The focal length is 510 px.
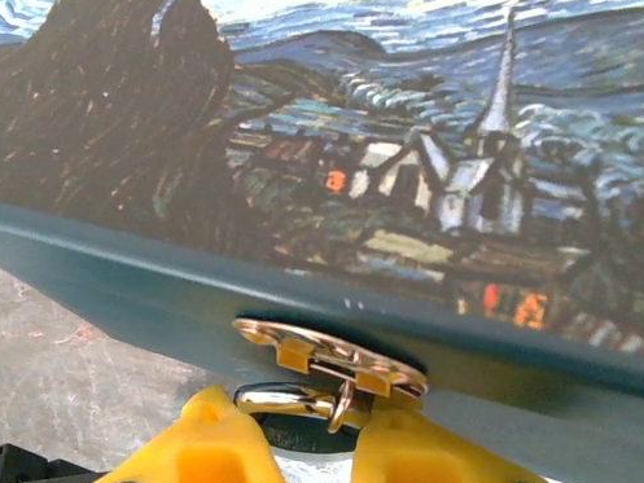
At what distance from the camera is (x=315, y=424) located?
0.081m

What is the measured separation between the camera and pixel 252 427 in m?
0.078

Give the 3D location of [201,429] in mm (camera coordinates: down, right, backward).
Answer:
(29, -18, -77)

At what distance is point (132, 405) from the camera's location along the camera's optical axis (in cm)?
26.6

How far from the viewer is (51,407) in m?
0.296

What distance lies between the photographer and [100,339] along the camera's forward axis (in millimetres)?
271

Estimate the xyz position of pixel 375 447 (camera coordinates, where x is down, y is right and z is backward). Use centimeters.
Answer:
(2.9, 0.8, -7.2)

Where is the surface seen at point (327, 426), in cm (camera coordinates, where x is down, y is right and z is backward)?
(2.9, 0.1, -8.1)

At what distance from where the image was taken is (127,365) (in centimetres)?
26.5

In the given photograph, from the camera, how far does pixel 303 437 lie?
7.8 centimetres

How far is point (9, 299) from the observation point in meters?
0.303

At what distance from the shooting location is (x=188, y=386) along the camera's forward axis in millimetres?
248
